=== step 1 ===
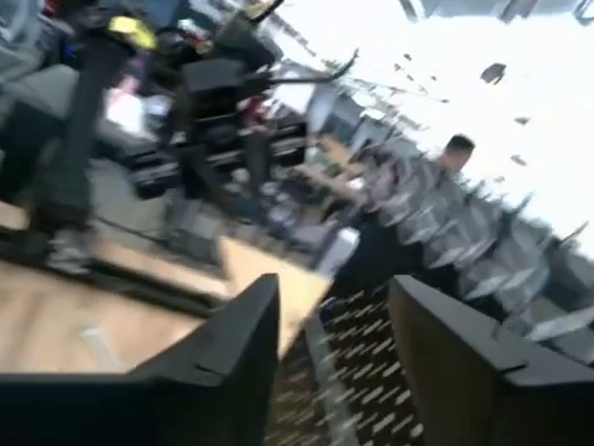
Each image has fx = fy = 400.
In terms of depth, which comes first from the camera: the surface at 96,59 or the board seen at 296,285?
the surface at 96,59
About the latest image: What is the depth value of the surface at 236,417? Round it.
7 cm
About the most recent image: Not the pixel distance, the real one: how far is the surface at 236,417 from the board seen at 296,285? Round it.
124 cm
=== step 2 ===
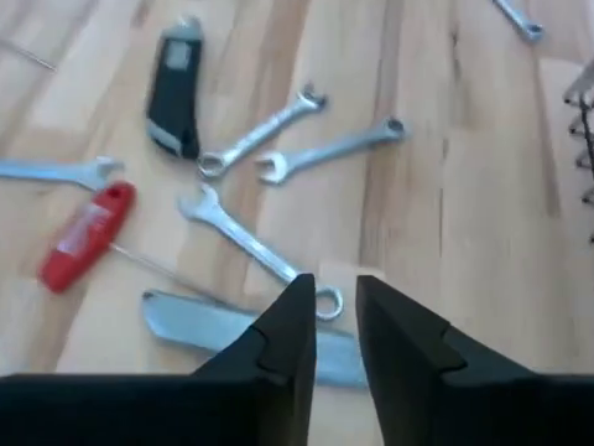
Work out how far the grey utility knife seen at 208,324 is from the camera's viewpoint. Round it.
22 cm
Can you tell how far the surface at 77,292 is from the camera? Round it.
24 cm
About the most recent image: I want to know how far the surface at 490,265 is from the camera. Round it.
27 cm
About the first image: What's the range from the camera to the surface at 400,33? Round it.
390 cm
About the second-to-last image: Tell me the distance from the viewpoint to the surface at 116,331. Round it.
62 cm
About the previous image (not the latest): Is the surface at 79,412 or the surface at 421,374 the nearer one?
the surface at 79,412
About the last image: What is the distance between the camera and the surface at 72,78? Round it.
31 cm
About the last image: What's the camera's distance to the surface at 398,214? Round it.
28 cm
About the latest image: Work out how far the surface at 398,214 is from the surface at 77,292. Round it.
21 cm
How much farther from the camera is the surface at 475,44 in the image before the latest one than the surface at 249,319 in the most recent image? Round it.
340 cm
